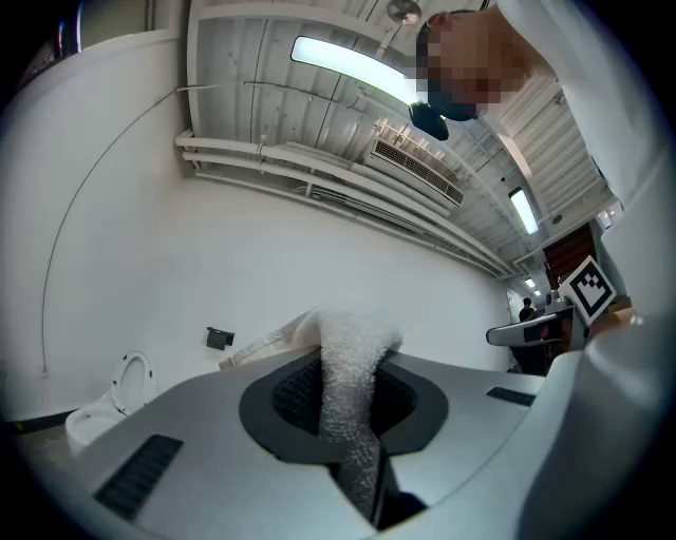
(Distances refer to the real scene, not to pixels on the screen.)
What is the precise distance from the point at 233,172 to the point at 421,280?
9.565 ft

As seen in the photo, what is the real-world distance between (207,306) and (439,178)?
8.806 feet

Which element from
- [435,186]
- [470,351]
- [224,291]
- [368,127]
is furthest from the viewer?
[470,351]

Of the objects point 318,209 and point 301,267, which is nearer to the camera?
point 301,267

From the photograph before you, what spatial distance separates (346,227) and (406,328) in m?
1.379

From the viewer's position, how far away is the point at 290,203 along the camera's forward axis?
177.5cm

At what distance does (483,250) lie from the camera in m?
2.198

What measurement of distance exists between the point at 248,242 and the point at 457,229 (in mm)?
2645

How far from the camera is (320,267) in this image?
1579mm

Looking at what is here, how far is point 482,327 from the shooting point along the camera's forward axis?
2.198m

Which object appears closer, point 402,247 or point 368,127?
point 368,127

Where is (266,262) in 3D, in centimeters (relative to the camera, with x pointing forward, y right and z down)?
(140.6, -65.5, -6.7)

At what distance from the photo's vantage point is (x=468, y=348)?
1881 millimetres

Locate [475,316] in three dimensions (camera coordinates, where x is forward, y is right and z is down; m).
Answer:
(2.225, 2.438, 0.843)

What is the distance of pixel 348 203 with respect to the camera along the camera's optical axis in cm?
188.8

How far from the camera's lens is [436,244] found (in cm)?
231.6

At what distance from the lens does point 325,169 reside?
1429 millimetres

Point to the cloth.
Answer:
[354, 391]
